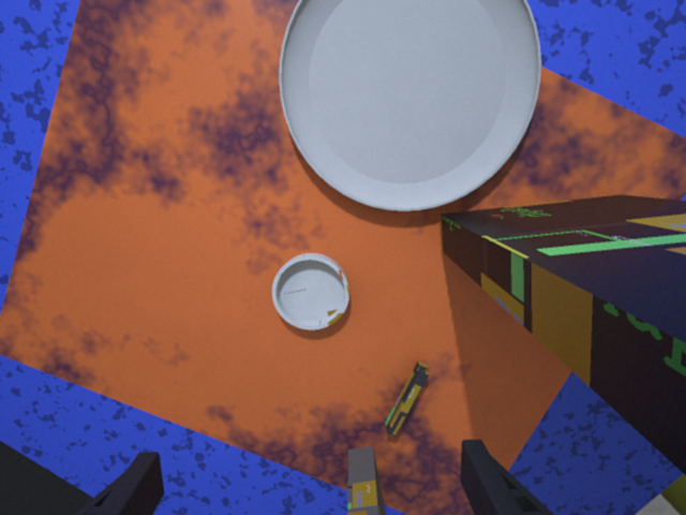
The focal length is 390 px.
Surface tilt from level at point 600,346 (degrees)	90
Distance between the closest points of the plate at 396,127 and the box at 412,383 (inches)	4
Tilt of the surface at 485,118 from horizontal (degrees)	0
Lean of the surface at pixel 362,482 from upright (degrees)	0
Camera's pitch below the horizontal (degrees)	77
